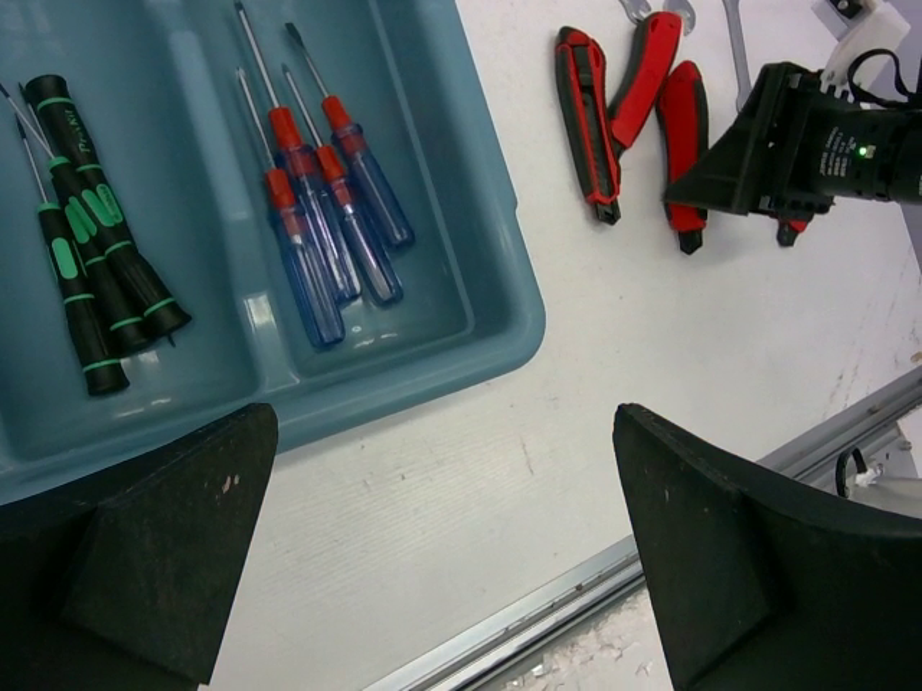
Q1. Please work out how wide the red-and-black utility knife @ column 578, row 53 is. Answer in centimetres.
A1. 3.2 cm

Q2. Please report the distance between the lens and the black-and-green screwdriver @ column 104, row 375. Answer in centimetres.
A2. 27.1 cm

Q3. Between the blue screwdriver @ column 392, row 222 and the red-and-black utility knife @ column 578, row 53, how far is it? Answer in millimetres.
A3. 221 mm

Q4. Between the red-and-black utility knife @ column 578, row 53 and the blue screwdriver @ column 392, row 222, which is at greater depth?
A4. the red-and-black utility knife

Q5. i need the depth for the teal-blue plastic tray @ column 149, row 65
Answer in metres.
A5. 0.280 m

